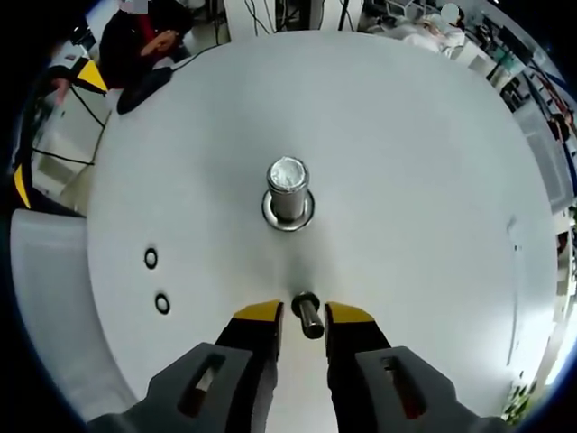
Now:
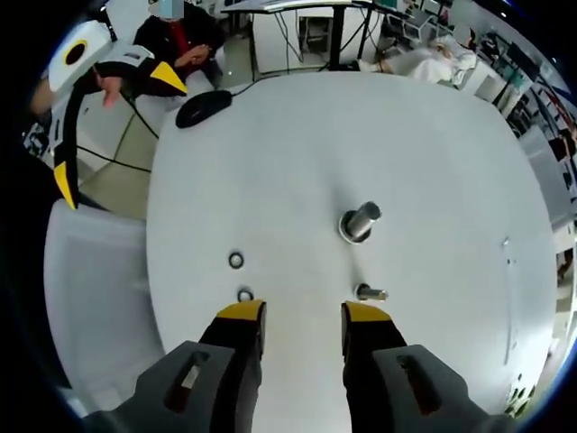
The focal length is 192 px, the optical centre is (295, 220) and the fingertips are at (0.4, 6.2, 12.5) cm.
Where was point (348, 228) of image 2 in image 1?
[277, 213]
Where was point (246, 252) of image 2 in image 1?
[161, 248]
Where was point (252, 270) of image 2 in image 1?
[167, 270]
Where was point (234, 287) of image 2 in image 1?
[152, 291]
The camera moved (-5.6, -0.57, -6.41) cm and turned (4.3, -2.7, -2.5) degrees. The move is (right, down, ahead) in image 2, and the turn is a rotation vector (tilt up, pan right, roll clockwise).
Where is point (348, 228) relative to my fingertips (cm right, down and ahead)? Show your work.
Match in image 1: (277, 213)
Lens distortion: small
Without the rotation = (277, 213) rotated by (-4.3, 2.7, 2.5) degrees = (286, 227)
Shift in x = 286 - 348 = -62 px
Pixels from centre = 286 - 295 = -9 px
Depth = (focal length · move right - pixels from centre · move ahead) / shift = (192 · (-5.6) - (-9) · (-6.41)) / (-62) = (-1075.2 - 57.69) / (-62) = -1132.89 / (-62) = 18.3 cm
Right of the camera = (x - centre x) · depth / focal length = (348 - 295) · 18.3 / 192 = 5.1 cm
Down from the camera = (y - centre y) · depth / focal length = (228 - 220) · 18.3 / 192 = 0.8 cm
From the fingertips = (right, down, depth) - fingertips = (5.1, 0.8, 18.3) - (0.4, 6.2, 12.5) = (4.7, -5.4, 5.8) cm
Would closing now pinch that exact spot? no
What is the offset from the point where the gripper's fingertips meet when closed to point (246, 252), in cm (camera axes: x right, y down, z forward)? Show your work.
Match in image 1: (161, 248)
Lens distortion: too large to triangulate
Depth ≈ 20.2 cm
Right of the camera = (x - centre x) · depth / focal length = (246 - 295) · 20.2 / 192 = -5.2 cm
Down from the camera = (y - centre y) · depth / focal length = (252 - 220) · 20.2 / 192 = 3.4 cm
From the fingertips = (right, down, depth) - fingertips = (-5.2, 3.4, 20.2) - (0.4, 6.2, 12.5) = (-5.6, -2.8, 7.7) cm
Would closing now pinch that exact spot? no
